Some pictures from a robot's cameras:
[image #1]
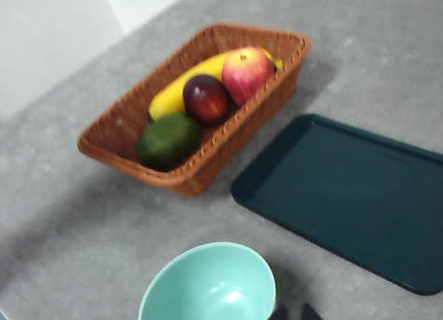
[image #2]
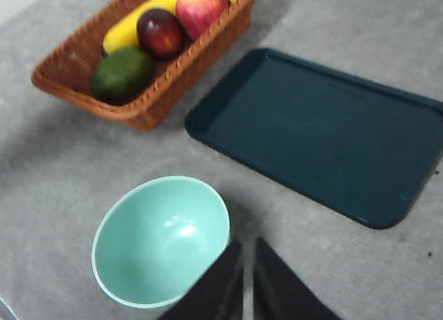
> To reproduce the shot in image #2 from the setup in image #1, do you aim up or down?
down
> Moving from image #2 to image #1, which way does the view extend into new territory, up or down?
up
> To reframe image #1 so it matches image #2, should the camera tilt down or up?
down
